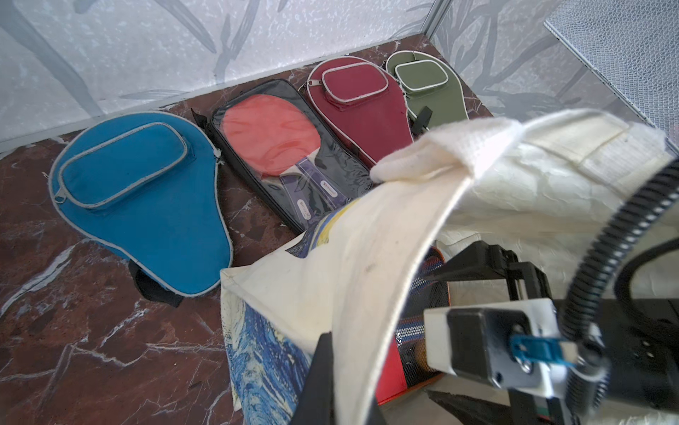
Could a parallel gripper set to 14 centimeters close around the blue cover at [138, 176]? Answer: No.
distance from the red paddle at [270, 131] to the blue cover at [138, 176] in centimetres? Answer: About 19.5 centimeters.
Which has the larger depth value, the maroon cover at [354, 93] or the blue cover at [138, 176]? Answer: I think the maroon cover.
